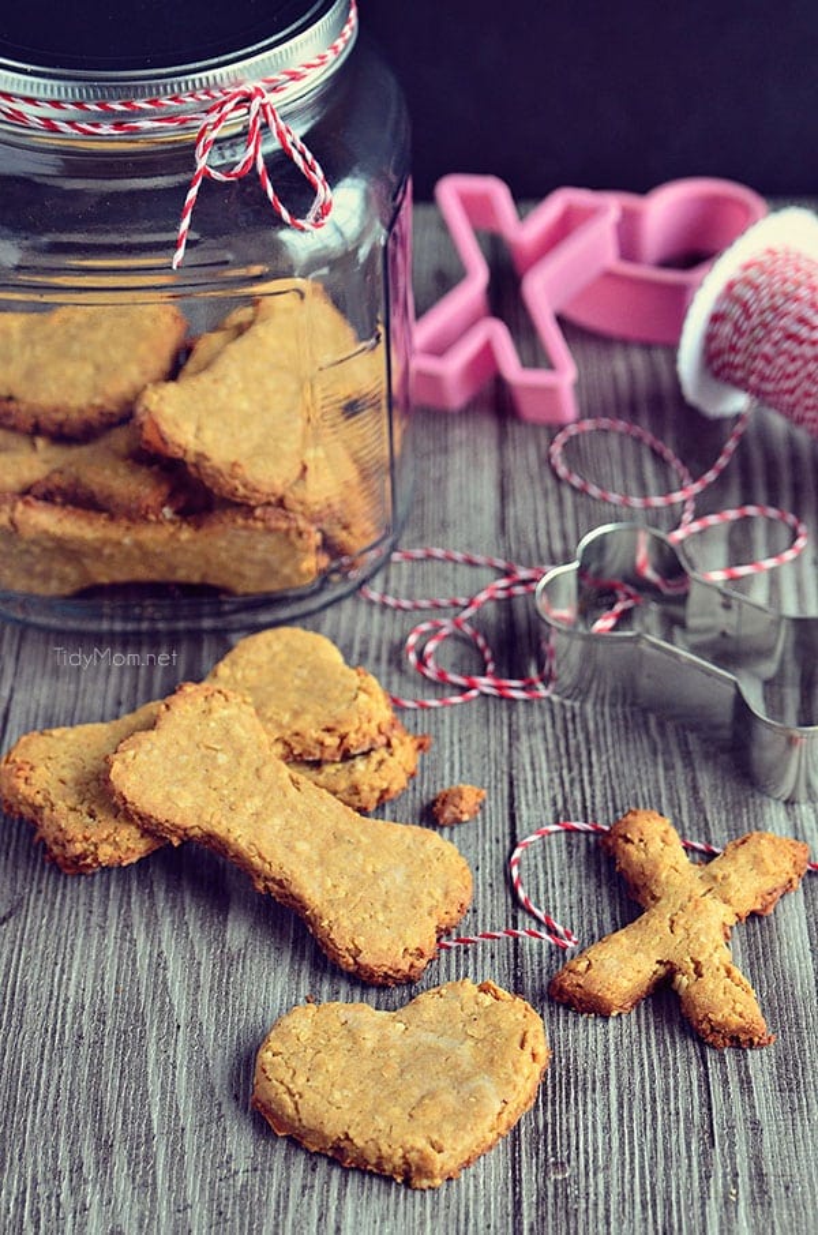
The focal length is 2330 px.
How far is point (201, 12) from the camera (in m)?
0.53
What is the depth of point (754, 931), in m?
0.51
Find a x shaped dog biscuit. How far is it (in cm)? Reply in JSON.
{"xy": [683, 928], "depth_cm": 49.9}
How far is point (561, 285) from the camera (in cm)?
65.1
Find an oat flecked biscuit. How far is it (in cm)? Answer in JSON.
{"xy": [292, 836], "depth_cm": 50.5}
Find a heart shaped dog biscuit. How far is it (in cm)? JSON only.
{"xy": [405, 1078], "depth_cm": 47.3}
